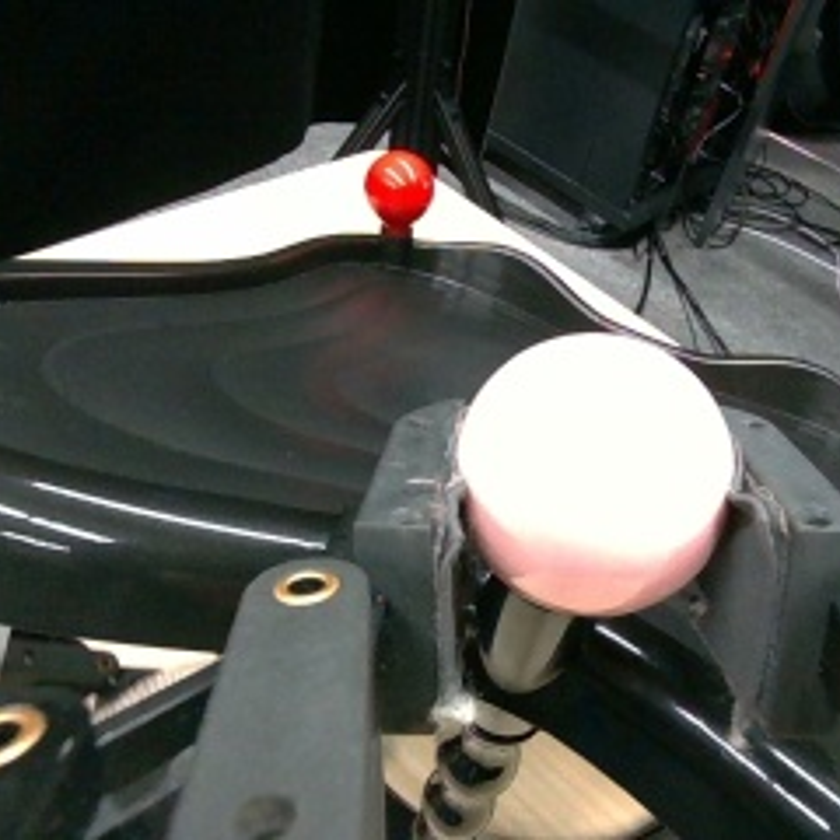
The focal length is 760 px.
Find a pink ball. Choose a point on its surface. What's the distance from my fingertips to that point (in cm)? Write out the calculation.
Where the fingertips would meet: at (573, 463), depth ~ 11.2 cm
Pink ball: at (596, 463), depth ~ 8.1 cm
Ahead = object depth - fingertip depth = 8.1 - 11.2 = -3.1 cm
Right of the fingertips ~ 0.0 cm
Down from the fingertips ~ -0.2 cm
Straight-line distance = sqrt(ahead**2 + right**2 + down**2) = sqrt((-3.1)**2 + 0.0**2 + (-0.2)**2) = 3.1 cm
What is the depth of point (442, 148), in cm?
156.6
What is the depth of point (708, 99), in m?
1.718
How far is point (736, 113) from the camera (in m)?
1.846
